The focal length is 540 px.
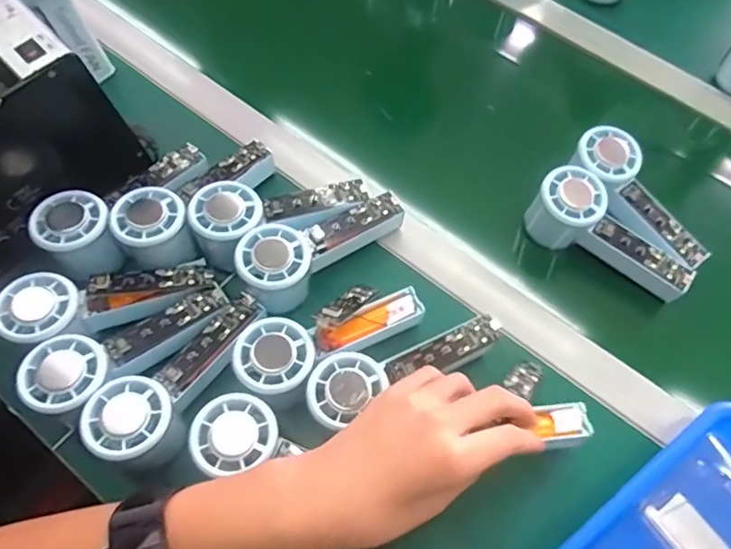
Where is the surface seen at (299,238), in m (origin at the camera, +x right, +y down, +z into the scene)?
(-0.052, -0.028, 0.446)

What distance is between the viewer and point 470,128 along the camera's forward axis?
2264 millimetres

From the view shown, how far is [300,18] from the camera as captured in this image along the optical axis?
171.0 centimetres

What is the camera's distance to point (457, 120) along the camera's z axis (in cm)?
225.2

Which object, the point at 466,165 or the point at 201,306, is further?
the point at 466,165

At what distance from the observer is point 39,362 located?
408 millimetres

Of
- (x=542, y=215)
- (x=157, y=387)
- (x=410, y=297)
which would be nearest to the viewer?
(x=157, y=387)

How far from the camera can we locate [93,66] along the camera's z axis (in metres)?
0.590

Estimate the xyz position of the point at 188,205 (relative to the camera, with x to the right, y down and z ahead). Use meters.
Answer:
(-0.143, -0.056, 0.460)

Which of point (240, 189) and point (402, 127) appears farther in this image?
point (402, 127)

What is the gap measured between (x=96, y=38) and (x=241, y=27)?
3.864 feet

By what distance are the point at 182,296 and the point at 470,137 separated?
2.017 metres

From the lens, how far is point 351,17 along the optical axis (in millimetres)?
1779

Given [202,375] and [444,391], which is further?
[202,375]

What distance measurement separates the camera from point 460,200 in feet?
7.744

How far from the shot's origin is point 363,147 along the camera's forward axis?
7.018 feet

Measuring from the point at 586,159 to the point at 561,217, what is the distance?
66 millimetres

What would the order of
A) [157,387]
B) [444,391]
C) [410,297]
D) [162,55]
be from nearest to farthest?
[444,391]
[157,387]
[410,297]
[162,55]

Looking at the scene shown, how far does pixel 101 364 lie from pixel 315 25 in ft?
5.242

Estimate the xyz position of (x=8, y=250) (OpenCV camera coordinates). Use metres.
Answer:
(-0.301, -0.020, 0.490)

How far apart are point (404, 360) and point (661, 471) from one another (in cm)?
20.7

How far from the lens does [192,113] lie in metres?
0.730

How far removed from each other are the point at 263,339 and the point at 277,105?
166.5 centimetres
